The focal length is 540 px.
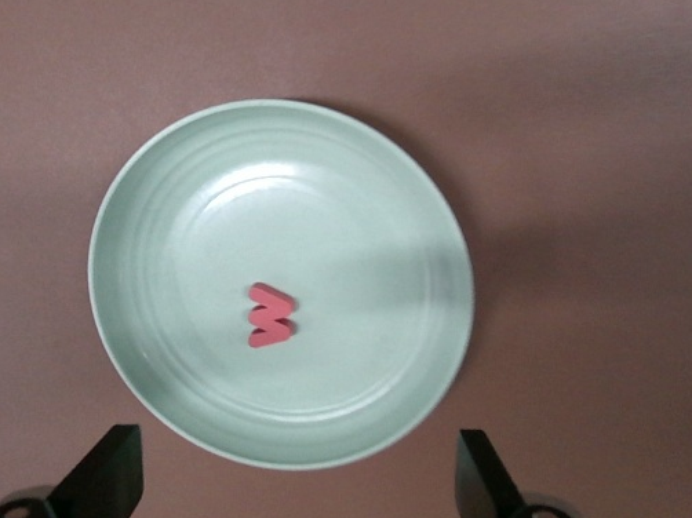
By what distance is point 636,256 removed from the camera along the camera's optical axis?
0.274 metres

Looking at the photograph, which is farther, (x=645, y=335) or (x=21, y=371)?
(x=21, y=371)

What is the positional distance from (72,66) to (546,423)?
324 mm

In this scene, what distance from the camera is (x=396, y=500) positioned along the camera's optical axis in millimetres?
330

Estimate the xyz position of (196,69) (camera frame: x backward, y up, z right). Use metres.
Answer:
(-0.269, 0.097, -0.076)

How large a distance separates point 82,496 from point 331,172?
0.189 meters

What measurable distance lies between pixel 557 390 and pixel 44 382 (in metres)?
0.310

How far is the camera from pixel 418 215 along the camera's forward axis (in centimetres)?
26.3

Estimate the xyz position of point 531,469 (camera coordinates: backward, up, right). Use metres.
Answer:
(-0.314, -0.123, 0.108)

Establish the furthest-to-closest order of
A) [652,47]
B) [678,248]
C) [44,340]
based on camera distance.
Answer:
[44,340] → [678,248] → [652,47]

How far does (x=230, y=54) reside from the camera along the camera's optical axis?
0.266 m

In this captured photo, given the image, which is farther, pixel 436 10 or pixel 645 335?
pixel 645 335

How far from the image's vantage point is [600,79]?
25.2 cm

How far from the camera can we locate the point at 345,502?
0.334 meters

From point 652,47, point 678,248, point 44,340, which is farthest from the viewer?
point 44,340

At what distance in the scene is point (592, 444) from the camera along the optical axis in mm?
305

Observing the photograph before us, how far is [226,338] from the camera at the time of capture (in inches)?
11.97

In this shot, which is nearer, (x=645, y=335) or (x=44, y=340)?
(x=645, y=335)

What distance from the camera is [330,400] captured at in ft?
1.004

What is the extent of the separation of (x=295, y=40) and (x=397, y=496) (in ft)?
0.881

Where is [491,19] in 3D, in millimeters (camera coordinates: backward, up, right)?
(-250, 112, 68)

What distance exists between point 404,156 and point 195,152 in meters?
0.106

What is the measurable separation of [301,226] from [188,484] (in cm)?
19.1
